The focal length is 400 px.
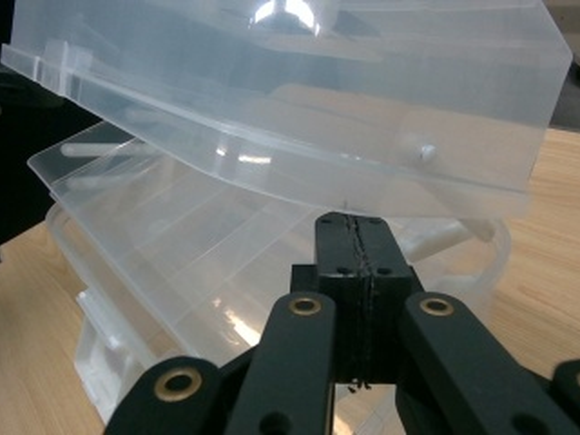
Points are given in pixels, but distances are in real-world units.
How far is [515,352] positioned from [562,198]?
0.580 ft

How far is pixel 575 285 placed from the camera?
11.05 inches

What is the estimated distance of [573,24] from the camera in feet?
3.642

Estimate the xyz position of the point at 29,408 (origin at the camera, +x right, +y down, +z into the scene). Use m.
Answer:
(-0.201, 0.149, 0.318)

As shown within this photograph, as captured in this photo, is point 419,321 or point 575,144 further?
point 575,144

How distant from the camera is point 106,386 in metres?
0.248

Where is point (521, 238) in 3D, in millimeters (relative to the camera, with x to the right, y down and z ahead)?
(200, 18, 327)

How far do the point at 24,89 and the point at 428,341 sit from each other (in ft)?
1.096

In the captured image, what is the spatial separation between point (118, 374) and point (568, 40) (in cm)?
145.7

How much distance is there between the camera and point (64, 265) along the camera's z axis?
0.458 m

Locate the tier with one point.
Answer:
[294,109]

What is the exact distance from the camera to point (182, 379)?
0.199 ft

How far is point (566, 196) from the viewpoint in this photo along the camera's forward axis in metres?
0.351

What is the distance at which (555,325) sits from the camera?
0.857 ft

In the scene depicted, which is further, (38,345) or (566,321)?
(38,345)

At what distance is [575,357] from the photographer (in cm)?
24.3

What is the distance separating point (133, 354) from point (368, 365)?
182 millimetres

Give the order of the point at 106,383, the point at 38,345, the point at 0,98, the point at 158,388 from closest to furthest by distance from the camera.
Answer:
the point at 158,388, the point at 106,383, the point at 0,98, the point at 38,345
